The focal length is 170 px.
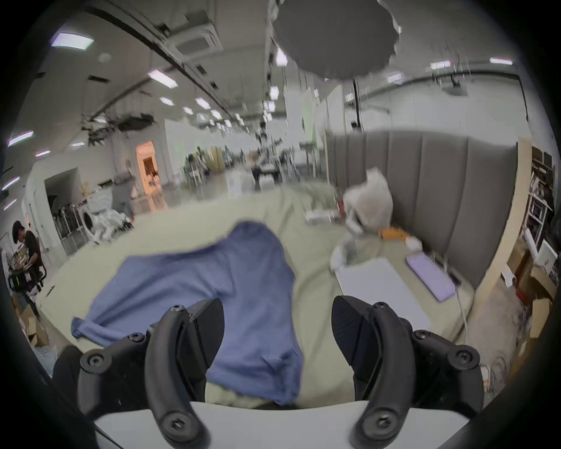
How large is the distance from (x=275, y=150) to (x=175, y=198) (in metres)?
3.059

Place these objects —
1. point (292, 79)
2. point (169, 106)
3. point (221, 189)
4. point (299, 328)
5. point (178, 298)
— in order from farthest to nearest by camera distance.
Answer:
point (169, 106), point (292, 79), point (221, 189), point (178, 298), point (299, 328)

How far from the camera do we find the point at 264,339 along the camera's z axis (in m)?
0.250

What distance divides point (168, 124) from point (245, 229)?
783.3 centimetres

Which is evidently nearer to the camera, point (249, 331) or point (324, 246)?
point (249, 331)

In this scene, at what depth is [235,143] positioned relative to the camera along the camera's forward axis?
21.848 feet

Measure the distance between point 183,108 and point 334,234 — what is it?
8.321m

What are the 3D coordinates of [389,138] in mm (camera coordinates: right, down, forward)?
(409, -323, 482)

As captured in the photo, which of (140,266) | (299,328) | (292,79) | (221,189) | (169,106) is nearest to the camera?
(299,328)

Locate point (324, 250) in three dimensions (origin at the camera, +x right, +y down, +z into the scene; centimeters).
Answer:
(12.9, 7.6, 47.6)

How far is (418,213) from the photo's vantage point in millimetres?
424

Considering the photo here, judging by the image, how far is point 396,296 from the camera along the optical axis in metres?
0.278

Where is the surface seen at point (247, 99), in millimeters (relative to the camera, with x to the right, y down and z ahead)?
(-1506, -5626, 5978)

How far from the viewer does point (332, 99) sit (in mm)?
2462

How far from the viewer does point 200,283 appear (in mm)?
385

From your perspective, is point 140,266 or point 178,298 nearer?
point 178,298

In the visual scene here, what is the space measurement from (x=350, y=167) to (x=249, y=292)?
797 mm

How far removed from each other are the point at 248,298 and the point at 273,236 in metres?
0.238

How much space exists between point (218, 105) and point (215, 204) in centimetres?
754.2

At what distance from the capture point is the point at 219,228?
691mm

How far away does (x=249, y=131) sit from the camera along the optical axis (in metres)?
6.617

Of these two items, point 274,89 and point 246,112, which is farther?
point 246,112

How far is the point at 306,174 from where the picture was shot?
4.395m
